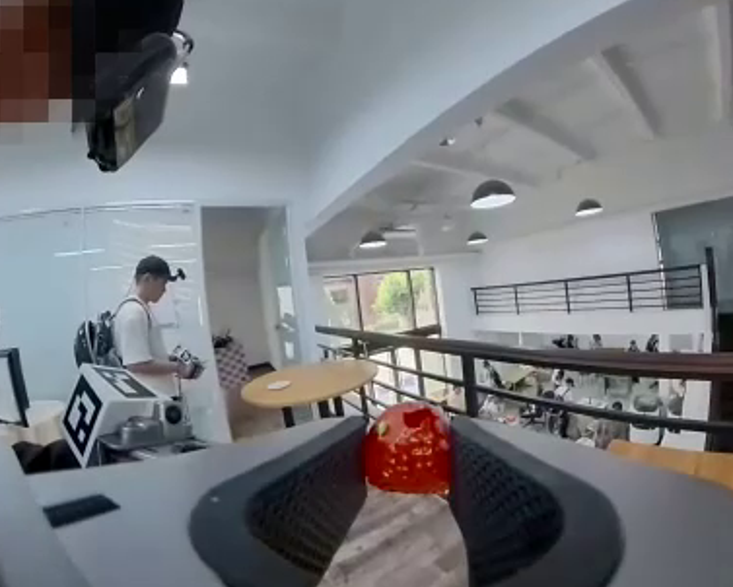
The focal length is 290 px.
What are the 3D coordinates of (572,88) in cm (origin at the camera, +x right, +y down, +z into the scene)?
(182.6, -189.0, 195.3)

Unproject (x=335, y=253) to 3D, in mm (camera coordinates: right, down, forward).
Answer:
(-466, -588, 4371)

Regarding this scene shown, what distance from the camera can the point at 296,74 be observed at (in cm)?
177.6

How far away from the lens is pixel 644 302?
117.51 inches

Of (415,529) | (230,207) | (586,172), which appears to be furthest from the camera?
(586,172)

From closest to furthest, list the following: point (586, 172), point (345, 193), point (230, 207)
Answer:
point (345, 193) → point (230, 207) → point (586, 172)

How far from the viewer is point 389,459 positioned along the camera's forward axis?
10.4 centimetres

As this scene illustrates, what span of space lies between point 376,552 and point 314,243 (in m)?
3.794

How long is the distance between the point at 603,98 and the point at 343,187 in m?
2.768

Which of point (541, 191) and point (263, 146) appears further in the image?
point (541, 191)

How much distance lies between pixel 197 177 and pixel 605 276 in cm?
489.7

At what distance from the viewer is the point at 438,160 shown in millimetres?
3154

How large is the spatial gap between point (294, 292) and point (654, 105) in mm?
4043

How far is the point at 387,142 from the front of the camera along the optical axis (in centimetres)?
114.3

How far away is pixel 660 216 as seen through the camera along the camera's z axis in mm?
2672

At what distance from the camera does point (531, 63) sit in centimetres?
58.6

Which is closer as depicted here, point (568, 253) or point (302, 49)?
point (302, 49)

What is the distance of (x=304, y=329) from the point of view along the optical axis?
222.2 cm

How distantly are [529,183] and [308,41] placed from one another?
11.462 feet

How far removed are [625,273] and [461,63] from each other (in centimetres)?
405.8

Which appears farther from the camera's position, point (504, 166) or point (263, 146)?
point (504, 166)

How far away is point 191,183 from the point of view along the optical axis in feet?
6.498

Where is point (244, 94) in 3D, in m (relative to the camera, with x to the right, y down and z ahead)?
(-0.939, -1.445, 1.882)
